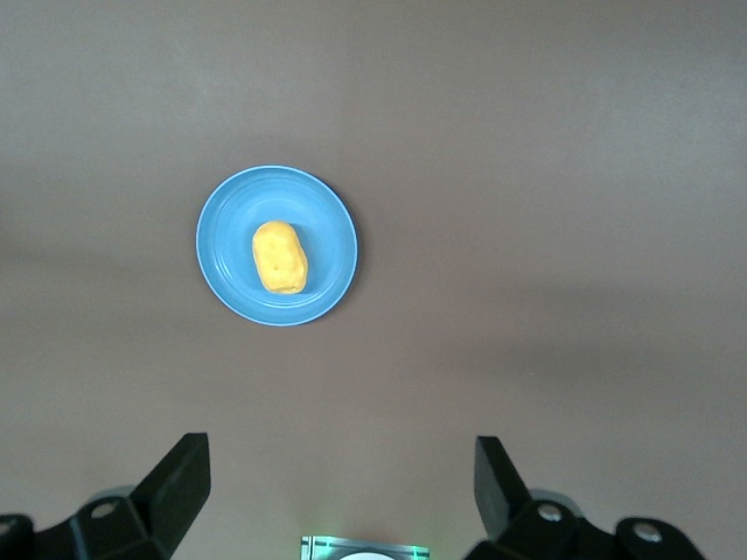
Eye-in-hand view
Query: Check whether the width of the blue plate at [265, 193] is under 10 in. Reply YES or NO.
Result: YES
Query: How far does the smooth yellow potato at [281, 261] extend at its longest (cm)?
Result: About 8.8 cm
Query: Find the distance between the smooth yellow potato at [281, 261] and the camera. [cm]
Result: About 52.7 cm
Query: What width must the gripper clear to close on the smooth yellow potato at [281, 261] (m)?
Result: About 0.057 m
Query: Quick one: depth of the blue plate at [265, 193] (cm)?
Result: About 55.2 cm
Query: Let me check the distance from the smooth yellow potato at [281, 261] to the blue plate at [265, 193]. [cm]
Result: About 9.3 cm
